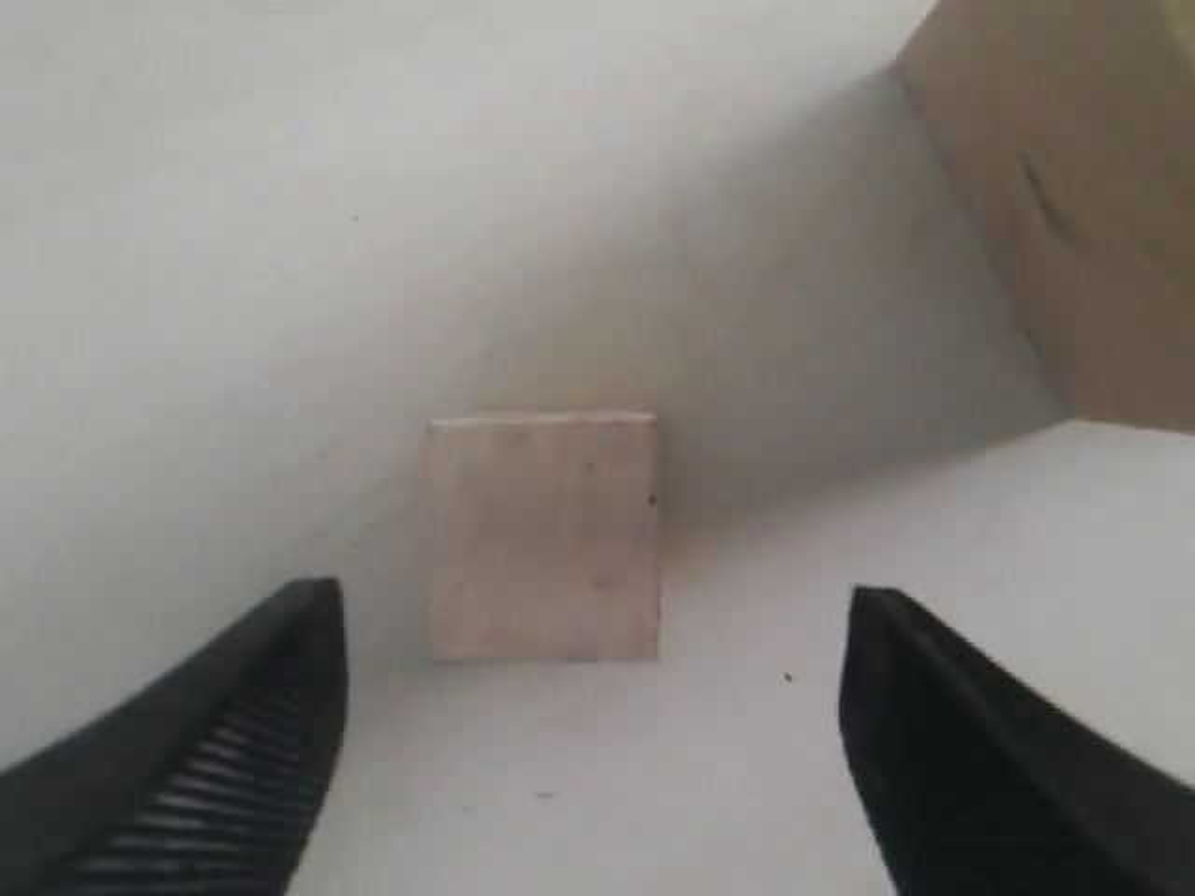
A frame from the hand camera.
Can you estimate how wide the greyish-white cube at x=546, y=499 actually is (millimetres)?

37 mm.

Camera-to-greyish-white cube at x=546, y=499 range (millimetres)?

150 mm.

